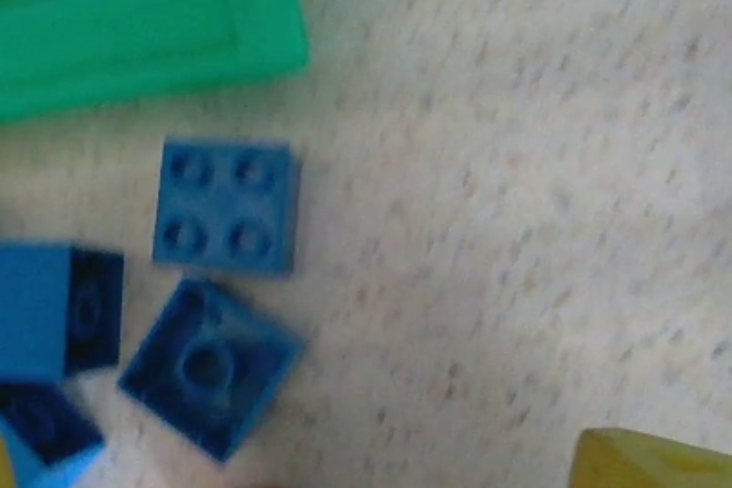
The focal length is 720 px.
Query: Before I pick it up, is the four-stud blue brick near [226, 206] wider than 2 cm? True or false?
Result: True.
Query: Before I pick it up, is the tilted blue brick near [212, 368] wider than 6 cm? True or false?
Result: False.
